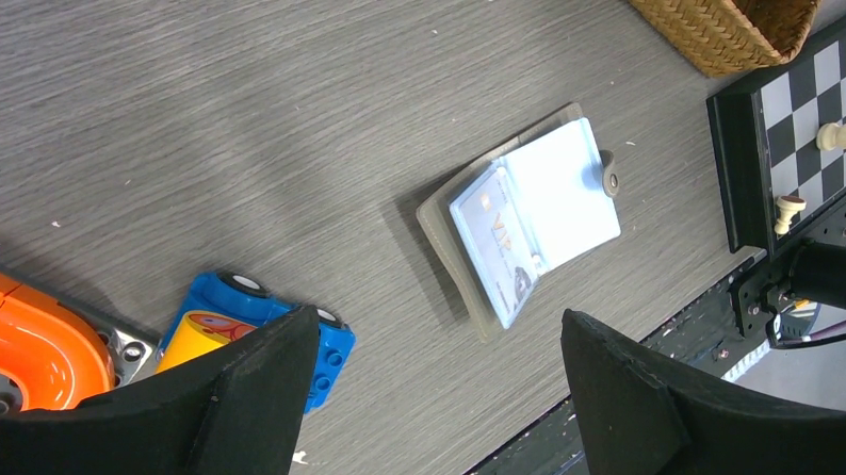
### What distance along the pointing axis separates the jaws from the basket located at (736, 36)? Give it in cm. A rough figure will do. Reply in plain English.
Ignoring sideways offset, the basket located at (736, 36) is ahead of the fingertips along the tool axis by 25 cm.

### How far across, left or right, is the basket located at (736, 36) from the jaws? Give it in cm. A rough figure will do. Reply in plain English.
In the left-right direction, the basket located at (736, 36) is displaced from the claw by 21 cm right.

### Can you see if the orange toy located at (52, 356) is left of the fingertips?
Yes.

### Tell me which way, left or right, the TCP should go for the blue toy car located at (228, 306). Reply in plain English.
Relative to my fingers, the blue toy car located at (228, 306) is on my left.

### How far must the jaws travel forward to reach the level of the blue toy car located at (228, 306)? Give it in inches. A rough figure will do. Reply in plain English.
To be level with the blue toy car located at (228, 306), the gripper must still advance 2 in.

